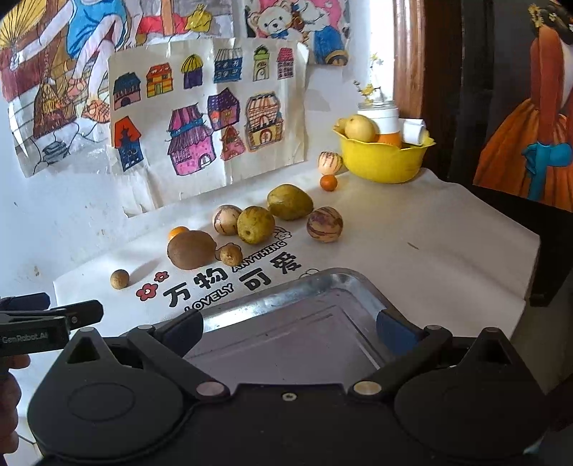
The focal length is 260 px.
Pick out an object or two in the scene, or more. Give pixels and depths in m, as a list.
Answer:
- tabletop [430,233]: 0.385 m
- yellow plastic bowl [381,161]: 0.455 m
- shallow rectangular metal tray [287,287]: 0.297 m

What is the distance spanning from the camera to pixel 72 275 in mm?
328

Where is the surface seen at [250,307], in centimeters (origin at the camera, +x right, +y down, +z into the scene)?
(-4.1, 6.5, 28.0)

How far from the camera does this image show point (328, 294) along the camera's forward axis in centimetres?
30.4

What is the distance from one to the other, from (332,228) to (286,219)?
0.298 feet

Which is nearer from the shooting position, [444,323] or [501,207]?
[444,323]

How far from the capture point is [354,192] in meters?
0.49

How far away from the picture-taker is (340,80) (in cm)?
50.2

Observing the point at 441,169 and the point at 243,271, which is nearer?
the point at 243,271

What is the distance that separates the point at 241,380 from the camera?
22.4 cm

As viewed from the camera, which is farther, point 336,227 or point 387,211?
point 387,211

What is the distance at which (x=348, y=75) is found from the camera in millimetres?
506

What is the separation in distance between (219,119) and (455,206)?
45.7cm

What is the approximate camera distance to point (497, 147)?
1.983 feet

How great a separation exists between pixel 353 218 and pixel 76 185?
1.458ft

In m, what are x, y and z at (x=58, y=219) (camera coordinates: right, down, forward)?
(-0.359, -0.043, 0.301)

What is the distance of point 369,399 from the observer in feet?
0.17

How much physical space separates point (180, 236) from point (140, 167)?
0.474 feet
